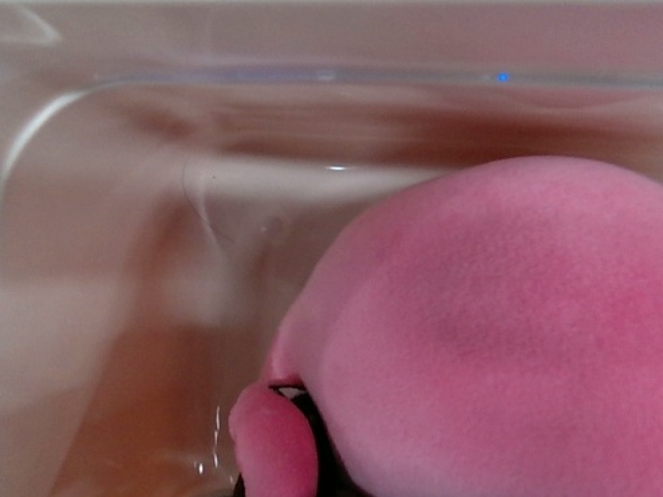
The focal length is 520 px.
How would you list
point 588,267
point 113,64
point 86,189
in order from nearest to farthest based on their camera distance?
point 588,267
point 113,64
point 86,189

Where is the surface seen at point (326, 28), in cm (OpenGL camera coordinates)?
(-0.2, 6.2, -15.1)

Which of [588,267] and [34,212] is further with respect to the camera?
[34,212]

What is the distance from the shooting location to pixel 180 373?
8.71 inches

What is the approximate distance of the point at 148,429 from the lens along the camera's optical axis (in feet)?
0.699

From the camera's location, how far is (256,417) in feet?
0.402

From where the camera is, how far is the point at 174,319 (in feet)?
0.717

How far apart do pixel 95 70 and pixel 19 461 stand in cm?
13.2

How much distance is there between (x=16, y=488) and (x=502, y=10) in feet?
0.702

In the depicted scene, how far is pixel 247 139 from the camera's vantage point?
0.211m

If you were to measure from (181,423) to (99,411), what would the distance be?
0.038 metres

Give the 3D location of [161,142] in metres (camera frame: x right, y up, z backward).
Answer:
(-0.065, 0.040, -0.200)

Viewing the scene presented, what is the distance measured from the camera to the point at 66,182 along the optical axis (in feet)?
0.572

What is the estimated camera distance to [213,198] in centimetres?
21.8

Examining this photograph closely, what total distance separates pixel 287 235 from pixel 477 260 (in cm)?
10.1

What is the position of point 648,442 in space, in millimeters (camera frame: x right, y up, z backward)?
(66, -40, -105)

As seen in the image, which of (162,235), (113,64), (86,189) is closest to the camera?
(113,64)

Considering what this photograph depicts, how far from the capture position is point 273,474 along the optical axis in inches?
4.30

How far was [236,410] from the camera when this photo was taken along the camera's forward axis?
12.7 cm

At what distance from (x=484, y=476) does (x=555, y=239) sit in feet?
0.199

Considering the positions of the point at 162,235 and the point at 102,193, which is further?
the point at 162,235

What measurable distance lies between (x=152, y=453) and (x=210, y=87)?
0.493 ft

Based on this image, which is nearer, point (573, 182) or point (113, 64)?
point (573, 182)
